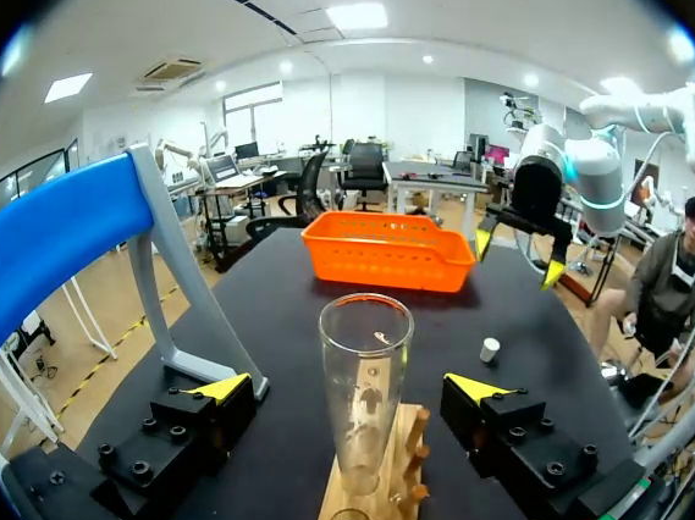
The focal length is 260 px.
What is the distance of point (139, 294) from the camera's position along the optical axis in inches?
8.57

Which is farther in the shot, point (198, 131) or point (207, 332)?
point (198, 131)

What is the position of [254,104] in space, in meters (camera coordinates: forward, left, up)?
(4.910, 2.093, 3.627)

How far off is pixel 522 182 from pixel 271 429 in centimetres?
41.8

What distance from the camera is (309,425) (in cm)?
21.8

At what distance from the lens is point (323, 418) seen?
22.6 cm

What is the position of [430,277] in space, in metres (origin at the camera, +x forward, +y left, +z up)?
(0.414, -0.137, -0.028)

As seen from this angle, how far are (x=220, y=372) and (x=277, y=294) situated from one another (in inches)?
7.40

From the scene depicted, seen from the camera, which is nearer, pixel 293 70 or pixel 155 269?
pixel 155 269

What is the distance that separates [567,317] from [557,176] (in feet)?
0.895

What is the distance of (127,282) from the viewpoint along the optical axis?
2011 millimetres

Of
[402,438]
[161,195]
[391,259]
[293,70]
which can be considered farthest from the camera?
[293,70]

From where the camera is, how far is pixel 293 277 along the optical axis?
481mm

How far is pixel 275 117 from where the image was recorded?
496.8 centimetres

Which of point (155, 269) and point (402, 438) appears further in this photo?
point (155, 269)

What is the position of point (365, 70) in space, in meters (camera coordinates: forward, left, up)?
(4.115, -0.359, 3.781)

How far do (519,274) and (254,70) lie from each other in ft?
16.109

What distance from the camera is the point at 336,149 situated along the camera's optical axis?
14.527 ft

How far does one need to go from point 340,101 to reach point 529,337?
532.3 centimetres

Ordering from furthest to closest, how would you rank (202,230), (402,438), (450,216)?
1. (450,216)
2. (202,230)
3. (402,438)

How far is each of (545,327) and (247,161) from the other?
5750 mm

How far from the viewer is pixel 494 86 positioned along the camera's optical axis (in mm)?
3697

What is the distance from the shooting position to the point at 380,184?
8.987 ft
